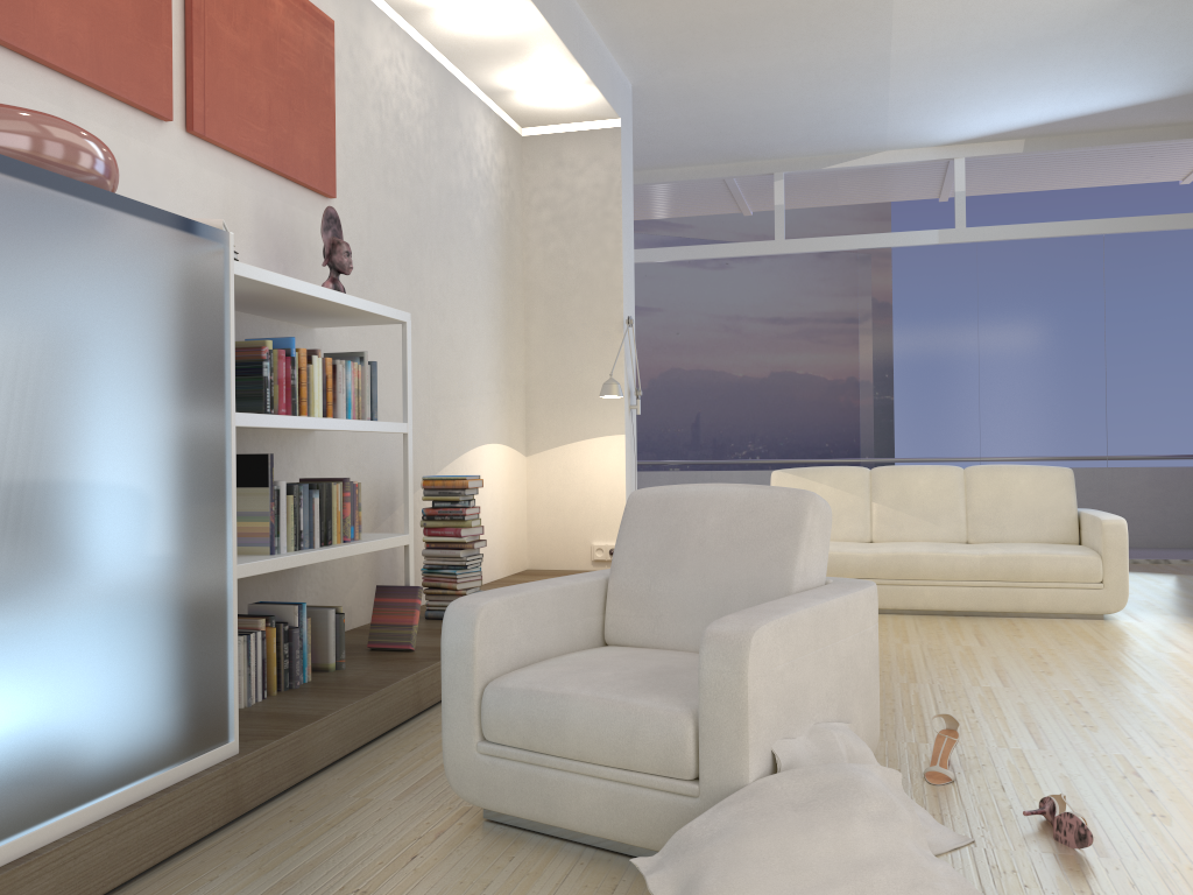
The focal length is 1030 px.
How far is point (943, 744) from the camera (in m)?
3.01
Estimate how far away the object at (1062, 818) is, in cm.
255.3
